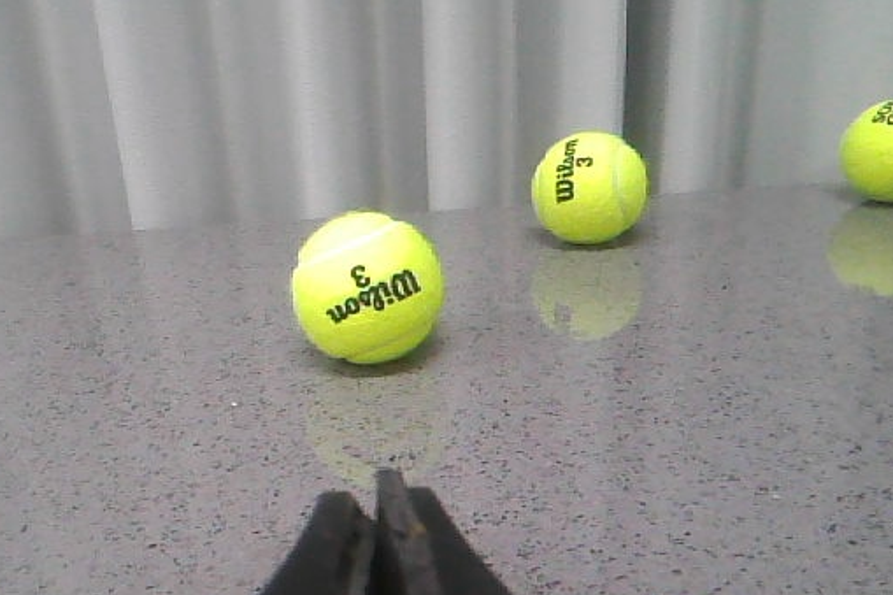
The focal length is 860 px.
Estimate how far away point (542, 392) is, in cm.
34.9
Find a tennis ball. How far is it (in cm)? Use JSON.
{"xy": [367, 283], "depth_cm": 35.5}
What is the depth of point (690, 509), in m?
0.267
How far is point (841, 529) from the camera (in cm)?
25.3
